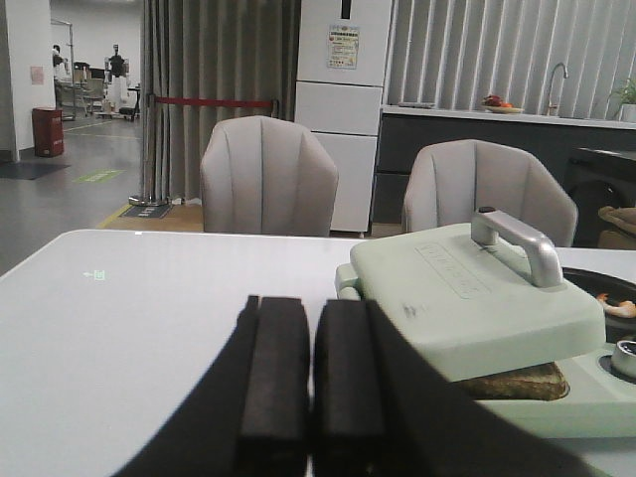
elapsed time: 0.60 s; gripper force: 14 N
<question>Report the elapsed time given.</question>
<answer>The elapsed time is 0.60 s.</answer>
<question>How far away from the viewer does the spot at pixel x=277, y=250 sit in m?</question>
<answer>0.85 m</answer>
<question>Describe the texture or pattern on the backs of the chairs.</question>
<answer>Vertical channels or seams</answer>
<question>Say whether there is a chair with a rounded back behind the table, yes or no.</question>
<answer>Yes, there is.</answer>
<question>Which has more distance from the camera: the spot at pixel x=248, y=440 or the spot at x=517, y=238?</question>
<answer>the spot at x=517, y=238</answer>
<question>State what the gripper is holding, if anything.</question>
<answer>Nothing, it appears empty.</answer>
